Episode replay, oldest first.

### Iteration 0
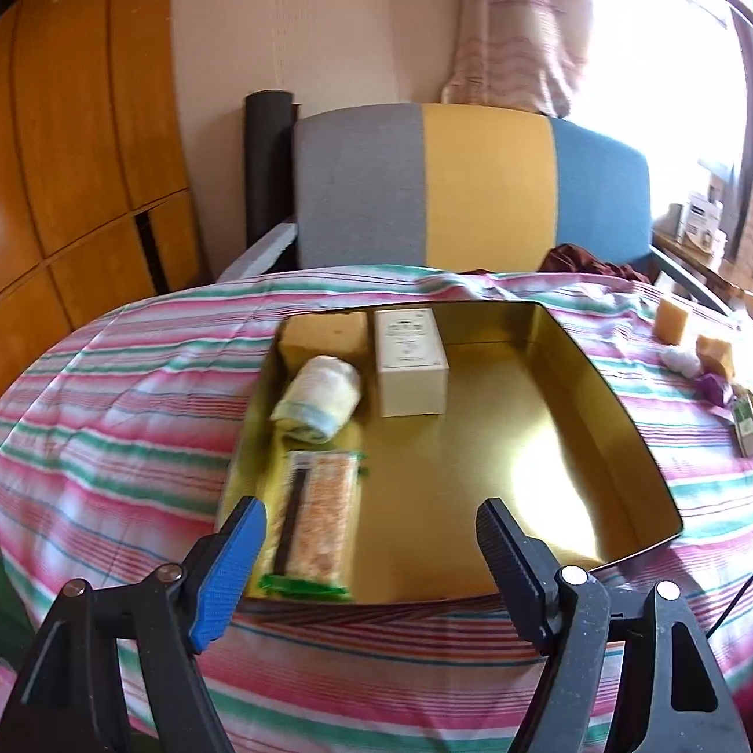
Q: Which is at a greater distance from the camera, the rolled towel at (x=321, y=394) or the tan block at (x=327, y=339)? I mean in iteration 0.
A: the tan block

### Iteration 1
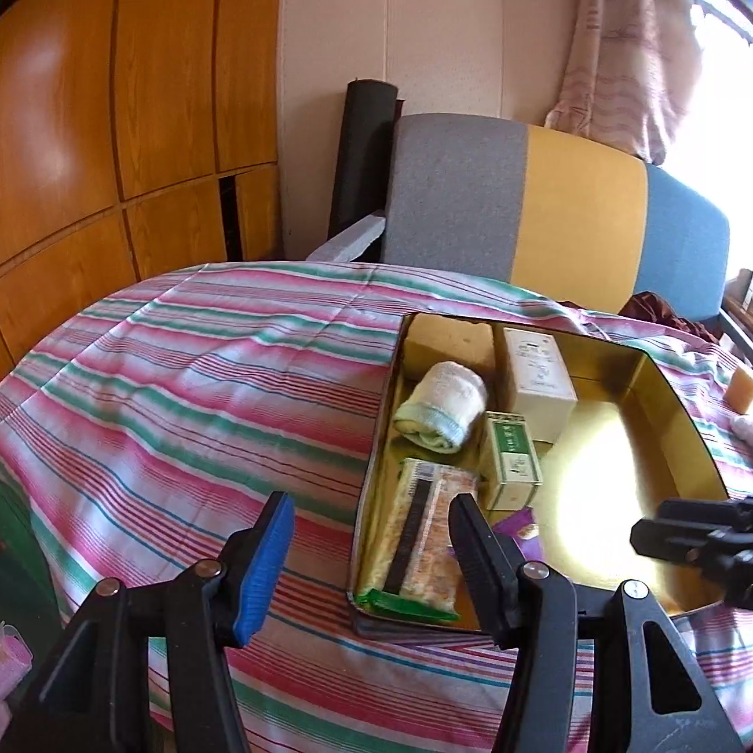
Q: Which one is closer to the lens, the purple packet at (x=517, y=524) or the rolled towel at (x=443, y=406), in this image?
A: the purple packet
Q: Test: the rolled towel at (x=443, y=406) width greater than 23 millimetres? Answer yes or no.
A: yes
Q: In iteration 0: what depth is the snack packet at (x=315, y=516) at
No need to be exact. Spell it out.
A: two hundred nine millimetres
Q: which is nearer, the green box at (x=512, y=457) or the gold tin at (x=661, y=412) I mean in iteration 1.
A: the green box
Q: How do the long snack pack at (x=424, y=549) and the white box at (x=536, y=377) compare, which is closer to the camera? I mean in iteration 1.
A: the long snack pack
